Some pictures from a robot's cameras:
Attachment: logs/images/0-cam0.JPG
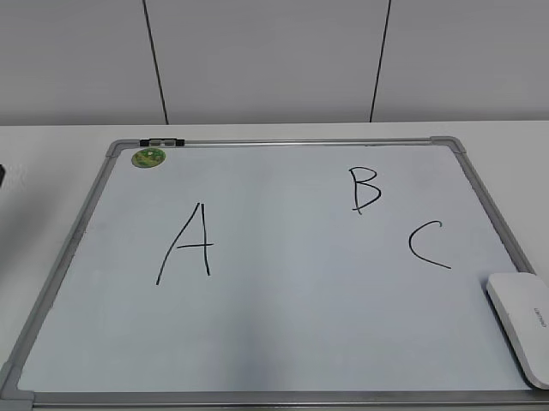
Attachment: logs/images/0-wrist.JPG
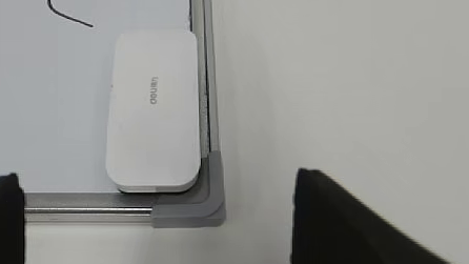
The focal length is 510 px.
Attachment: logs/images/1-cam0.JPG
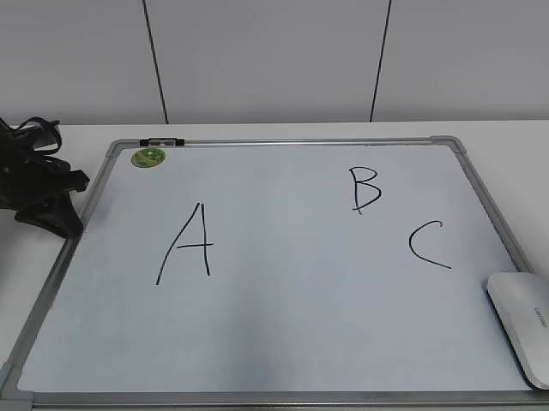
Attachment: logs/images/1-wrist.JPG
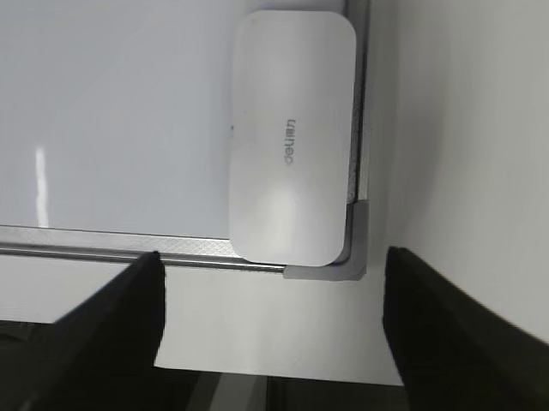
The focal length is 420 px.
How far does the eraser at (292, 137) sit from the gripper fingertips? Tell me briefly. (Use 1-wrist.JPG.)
roughly 11.3 cm
